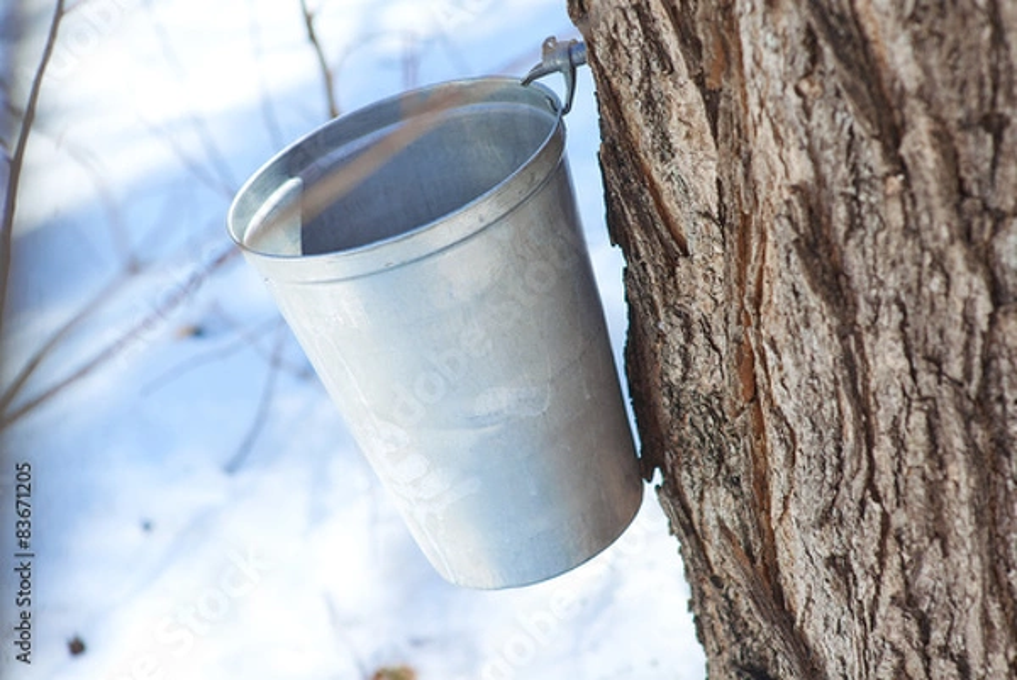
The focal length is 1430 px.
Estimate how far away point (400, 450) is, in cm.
110.8
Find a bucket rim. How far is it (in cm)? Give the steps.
Pixel: (419, 233)
Endpoints: (233, 239), (561, 121)
Size in pixels = sqrt((561 - 233)**2 + (239 - 121)**2) = 349 px
True size ~ 24.7 cm
Distance = focal length * true size / size in pixels = 1430 * 24.7 / 349 = 101.2 cm
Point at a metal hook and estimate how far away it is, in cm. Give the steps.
Pixel: (560, 65)
Endpoints: (561, 43), (561, 114)
Size in pixels = 114 - 43 = 71 px
True size ~ 5.2 cm
Distance = focal length * true size / size in pixels = 1430 * 5.2 / 71 = 104.7 cm
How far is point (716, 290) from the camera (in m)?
0.980
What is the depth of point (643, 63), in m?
0.932
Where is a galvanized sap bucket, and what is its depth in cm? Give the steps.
Pixel: (453, 323)
Endpoints: (366, 109), (560, 572)
Size in pixels = sqrt((560 - 366)**2 + (572 - 109)**2) = 502 px
True size ~ 38.9 cm
Distance = focal length * true size / size in pixels = 1430 * 38.9 / 502 = 110.8 cm
